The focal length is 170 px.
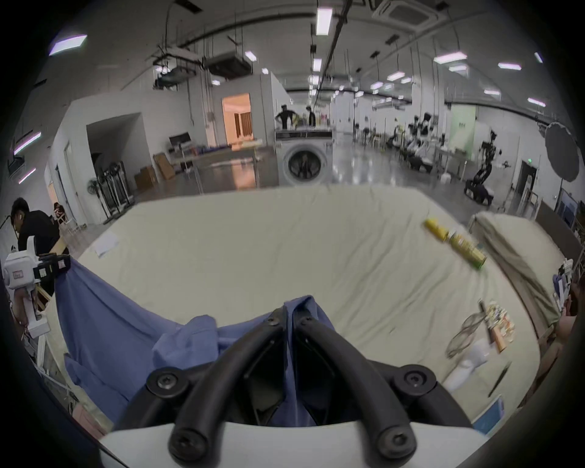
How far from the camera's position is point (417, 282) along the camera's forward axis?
1.177 ft

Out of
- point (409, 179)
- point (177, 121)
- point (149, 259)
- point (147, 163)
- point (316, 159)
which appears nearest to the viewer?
point (149, 259)

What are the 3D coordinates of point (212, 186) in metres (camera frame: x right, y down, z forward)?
(-1.569, -0.937, 3.086)

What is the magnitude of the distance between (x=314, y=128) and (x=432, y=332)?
183.3cm

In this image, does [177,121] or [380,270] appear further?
[177,121]

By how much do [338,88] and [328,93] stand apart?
0.488 meters

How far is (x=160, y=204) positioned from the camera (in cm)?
90.9

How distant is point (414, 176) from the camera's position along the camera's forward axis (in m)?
3.137

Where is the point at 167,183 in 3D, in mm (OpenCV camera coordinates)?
(-3548, -1450, 3948)

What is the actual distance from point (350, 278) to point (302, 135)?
160.3 cm

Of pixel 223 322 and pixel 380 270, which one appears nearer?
pixel 223 322

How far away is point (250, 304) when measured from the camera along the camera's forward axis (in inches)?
14.12

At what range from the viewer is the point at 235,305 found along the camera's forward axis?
0.356m

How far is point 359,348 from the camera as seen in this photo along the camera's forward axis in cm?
26.1

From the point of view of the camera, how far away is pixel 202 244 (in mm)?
543

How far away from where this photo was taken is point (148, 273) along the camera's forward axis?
42.9 cm

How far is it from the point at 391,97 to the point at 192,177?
813.0cm

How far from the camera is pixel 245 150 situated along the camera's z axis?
155.2 cm

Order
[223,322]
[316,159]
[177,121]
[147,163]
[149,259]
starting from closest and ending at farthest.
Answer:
[223,322] → [149,259] → [316,159] → [147,163] → [177,121]

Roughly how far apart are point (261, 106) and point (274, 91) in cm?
82.6

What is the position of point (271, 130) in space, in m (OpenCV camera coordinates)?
(-0.777, -3.829, 5.655)

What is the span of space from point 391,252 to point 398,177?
11.324 feet
